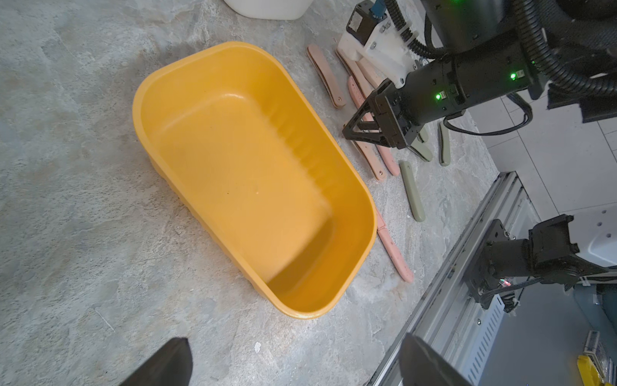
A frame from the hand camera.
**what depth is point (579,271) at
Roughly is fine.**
40 cm.

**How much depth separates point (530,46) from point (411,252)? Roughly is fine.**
21 cm.

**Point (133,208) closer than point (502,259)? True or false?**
True.

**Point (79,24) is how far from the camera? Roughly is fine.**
24 cm.

